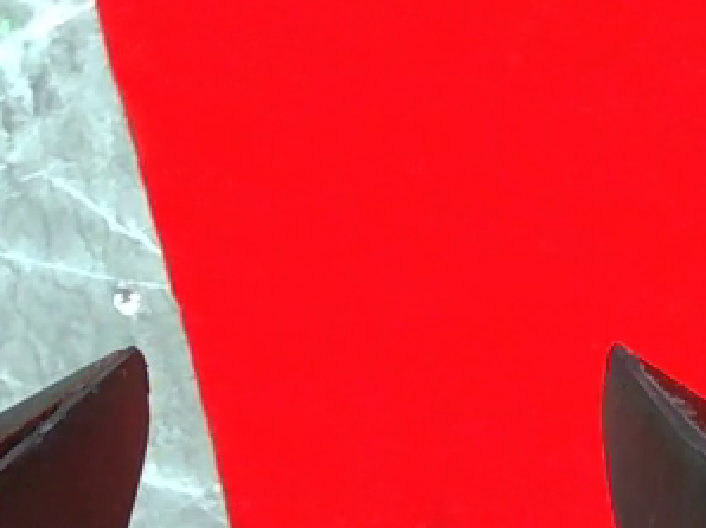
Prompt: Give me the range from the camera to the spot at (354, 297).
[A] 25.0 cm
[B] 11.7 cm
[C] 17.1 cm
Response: [A] 25.0 cm

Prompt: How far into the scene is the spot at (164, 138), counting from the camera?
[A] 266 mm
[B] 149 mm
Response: [A] 266 mm

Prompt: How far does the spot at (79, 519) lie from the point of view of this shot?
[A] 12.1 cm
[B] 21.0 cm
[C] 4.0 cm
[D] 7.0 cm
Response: [A] 12.1 cm

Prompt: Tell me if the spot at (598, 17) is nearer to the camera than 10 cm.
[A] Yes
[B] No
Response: [B] No

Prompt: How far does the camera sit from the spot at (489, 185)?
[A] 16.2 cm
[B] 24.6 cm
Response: [B] 24.6 cm

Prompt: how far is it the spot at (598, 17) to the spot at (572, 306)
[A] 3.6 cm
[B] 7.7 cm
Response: [B] 7.7 cm

